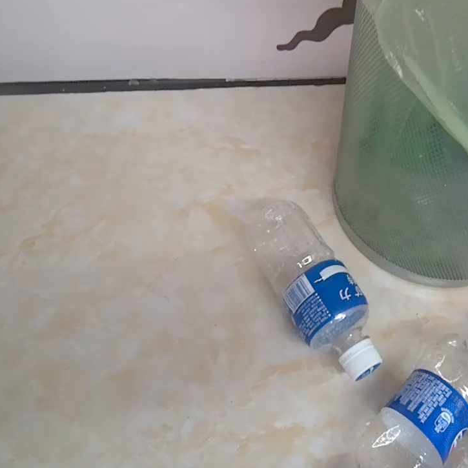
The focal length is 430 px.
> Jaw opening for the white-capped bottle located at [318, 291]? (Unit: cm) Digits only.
5.9
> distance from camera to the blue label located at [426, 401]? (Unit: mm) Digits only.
319
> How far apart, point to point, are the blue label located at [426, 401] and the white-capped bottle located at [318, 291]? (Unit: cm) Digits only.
11.2
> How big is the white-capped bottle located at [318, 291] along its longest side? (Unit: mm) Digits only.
175
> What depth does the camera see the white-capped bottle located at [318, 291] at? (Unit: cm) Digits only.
35.2
